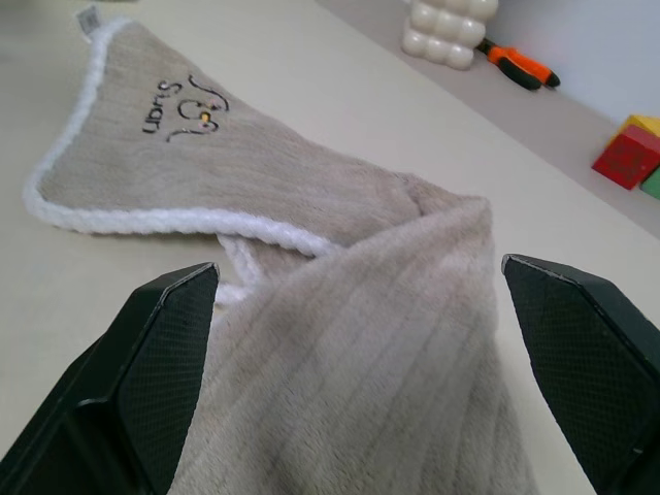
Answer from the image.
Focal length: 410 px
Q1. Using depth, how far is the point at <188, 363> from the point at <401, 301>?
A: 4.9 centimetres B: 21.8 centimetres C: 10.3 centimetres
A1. C

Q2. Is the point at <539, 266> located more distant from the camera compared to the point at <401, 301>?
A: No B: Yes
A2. A

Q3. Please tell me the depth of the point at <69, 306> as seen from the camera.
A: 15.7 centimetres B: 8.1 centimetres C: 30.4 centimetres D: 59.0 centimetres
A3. A

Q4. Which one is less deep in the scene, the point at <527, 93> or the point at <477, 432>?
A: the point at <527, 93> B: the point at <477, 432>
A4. B

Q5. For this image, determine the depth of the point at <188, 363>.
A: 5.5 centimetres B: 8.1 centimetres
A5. B

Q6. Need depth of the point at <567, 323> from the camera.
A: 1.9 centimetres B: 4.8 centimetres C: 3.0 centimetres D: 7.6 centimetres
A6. D

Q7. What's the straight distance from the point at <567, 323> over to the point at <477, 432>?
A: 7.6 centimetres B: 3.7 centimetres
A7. A

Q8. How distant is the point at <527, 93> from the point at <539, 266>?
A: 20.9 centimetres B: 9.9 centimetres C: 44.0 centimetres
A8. C

